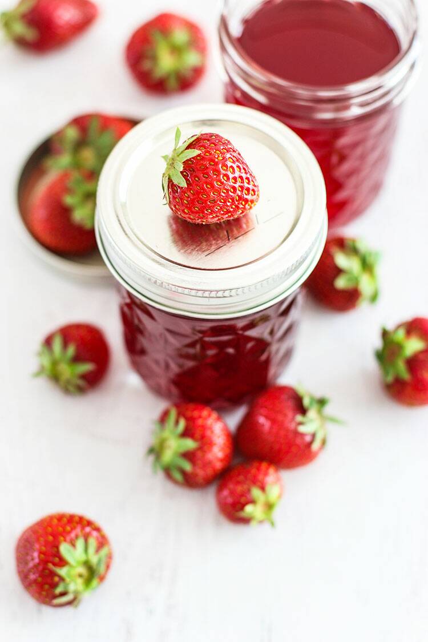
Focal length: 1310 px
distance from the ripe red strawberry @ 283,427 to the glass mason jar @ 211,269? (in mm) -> 79 mm
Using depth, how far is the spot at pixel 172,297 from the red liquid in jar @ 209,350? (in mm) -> 40 mm
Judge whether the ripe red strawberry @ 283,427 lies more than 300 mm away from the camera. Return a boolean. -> True
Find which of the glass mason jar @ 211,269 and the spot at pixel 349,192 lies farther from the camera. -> The spot at pixel 349,192
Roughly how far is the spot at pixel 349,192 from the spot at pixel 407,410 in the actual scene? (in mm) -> 95 mm
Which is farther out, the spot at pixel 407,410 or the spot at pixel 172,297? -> The spot at pixel 407,410
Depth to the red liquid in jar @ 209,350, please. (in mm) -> 479 mm
